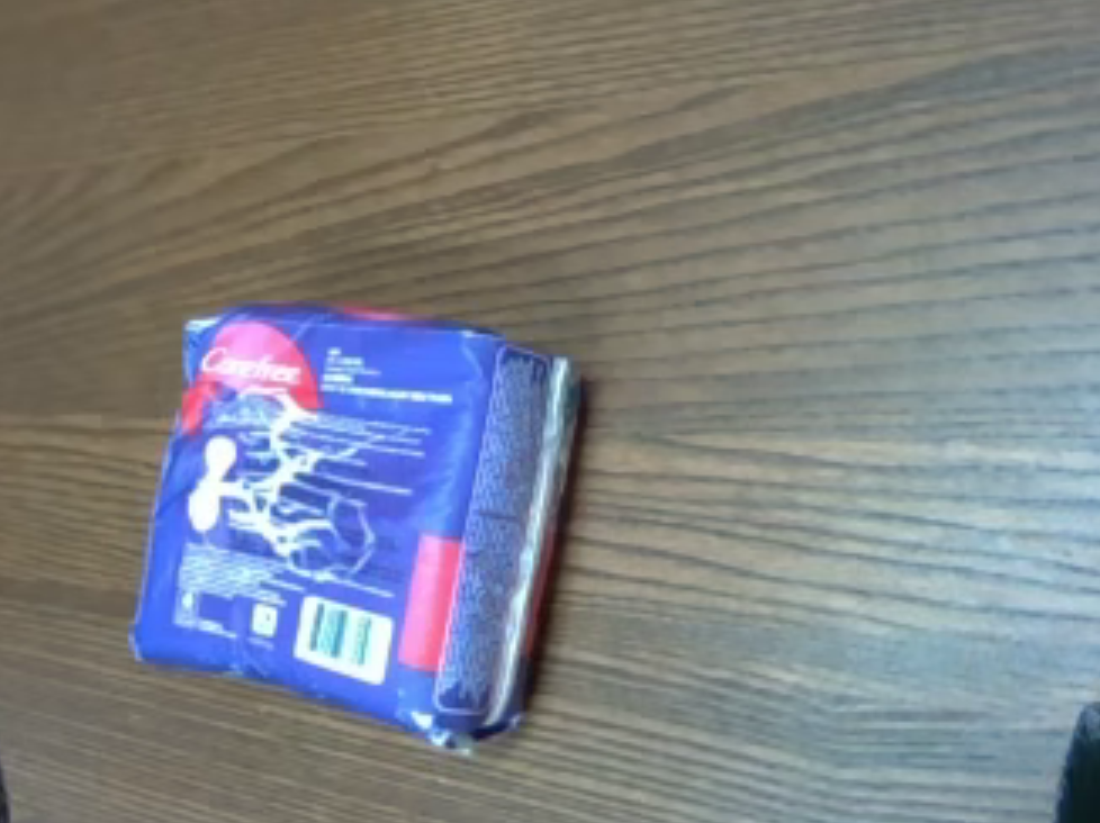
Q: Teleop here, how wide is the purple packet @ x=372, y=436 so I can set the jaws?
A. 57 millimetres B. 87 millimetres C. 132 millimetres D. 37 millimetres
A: C
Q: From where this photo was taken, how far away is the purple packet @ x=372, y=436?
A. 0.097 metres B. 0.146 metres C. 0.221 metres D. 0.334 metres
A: D
